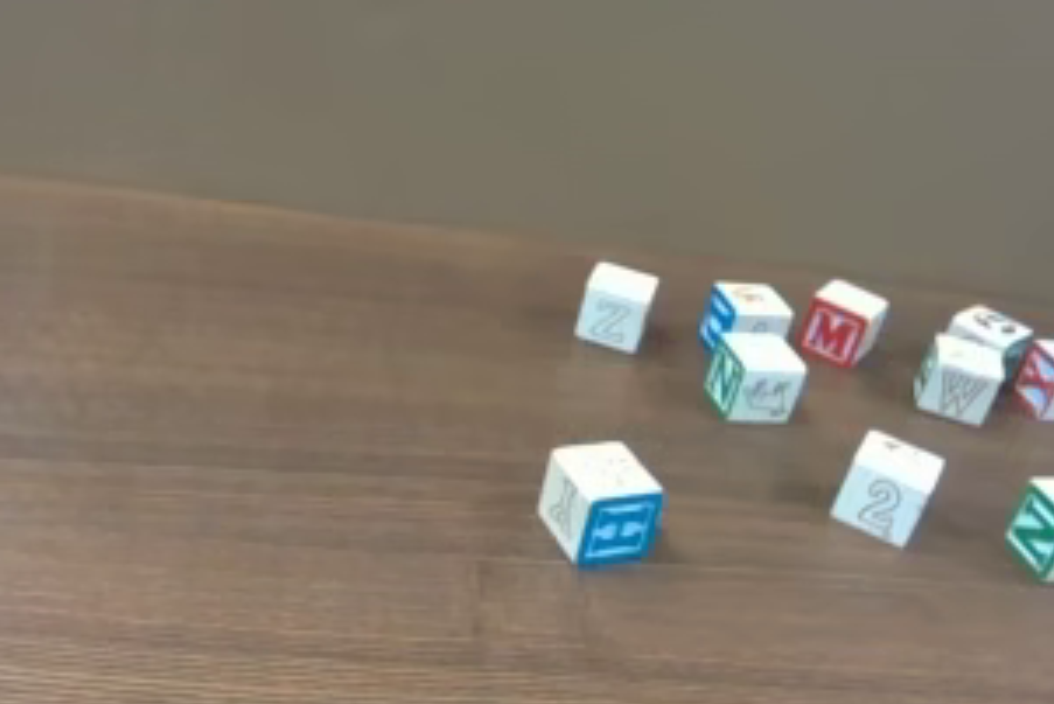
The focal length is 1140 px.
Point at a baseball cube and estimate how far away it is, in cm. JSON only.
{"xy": [604, 492], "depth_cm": 38.8}
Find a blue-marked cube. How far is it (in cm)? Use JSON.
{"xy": [751, 309], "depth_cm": 53.8}
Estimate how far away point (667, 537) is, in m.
0.42
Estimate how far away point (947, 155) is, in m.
0.64
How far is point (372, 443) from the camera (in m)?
0.44
